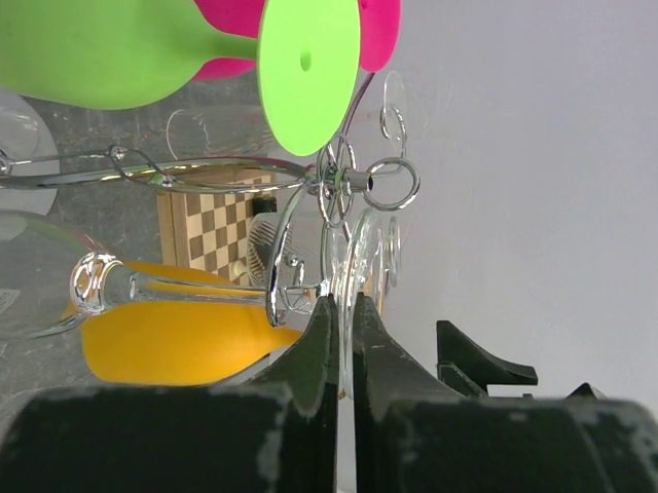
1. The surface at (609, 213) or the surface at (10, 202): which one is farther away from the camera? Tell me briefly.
The surface at (609, 213).
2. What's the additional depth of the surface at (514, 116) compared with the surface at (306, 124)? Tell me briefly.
By about 56.8cm.
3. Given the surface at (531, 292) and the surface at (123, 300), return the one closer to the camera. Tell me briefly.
That would be the surface at (123, 300).
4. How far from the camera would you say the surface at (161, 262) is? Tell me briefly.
It's roughly 60.8cm from the lens.
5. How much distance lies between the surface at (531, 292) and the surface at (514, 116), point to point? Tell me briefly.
roughly 30.5cm
